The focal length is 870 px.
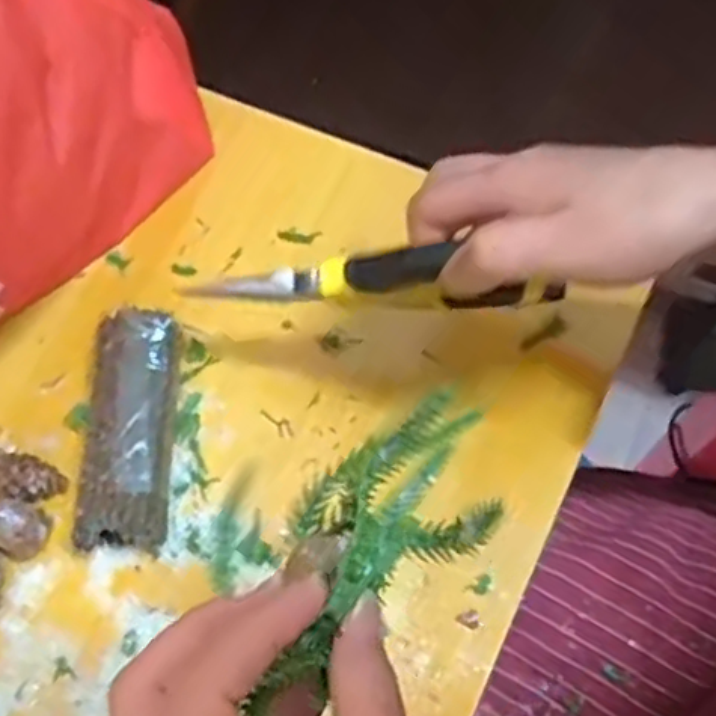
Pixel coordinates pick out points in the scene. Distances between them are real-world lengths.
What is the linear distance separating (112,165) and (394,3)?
34.5cm

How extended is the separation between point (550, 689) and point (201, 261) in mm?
275

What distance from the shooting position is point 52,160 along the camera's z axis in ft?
1.287

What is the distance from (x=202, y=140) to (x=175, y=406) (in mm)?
145

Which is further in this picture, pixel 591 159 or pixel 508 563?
pixel 508 563

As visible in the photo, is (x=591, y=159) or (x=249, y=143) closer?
(x=591, y=159)

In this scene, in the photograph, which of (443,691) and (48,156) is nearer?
(443,691)

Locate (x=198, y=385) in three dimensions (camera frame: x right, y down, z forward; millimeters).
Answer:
(-76, 14, 419)

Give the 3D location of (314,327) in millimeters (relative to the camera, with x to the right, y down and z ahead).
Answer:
(-21, -14, 428)

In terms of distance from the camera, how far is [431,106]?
2.477ft

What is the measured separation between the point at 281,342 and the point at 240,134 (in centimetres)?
11.9

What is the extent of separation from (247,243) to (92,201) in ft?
0.257

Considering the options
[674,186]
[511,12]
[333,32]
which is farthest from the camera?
[333,32]

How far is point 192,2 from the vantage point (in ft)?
2.460

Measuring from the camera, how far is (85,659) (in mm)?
370

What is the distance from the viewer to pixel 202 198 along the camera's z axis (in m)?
0.464

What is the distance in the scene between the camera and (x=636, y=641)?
1.313 ft

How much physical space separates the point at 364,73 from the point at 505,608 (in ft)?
1.698

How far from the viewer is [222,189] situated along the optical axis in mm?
464

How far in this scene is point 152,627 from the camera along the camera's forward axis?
372 millimetres

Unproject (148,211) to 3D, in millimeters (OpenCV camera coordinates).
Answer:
(-105, -72, 452)

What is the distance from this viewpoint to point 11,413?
426 millimetres

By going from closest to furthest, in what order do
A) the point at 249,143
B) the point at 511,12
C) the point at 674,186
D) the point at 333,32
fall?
1. the point at 674,186
2. the point at 249,143
3. the point at 511,12
4. the point at 333,32
